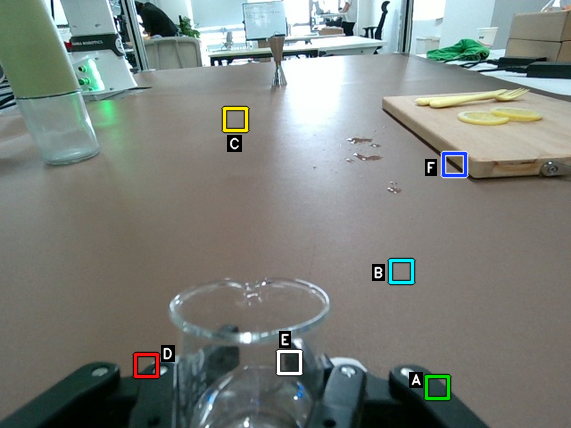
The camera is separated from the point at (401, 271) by 8.3 inches.
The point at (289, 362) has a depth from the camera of 4.9 inches.
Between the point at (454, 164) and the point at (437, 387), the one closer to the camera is the point at (437, 387).
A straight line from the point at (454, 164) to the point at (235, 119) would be 14.9 inches long.
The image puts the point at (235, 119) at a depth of 23.6 inches.
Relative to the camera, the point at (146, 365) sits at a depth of 6.4 inches.
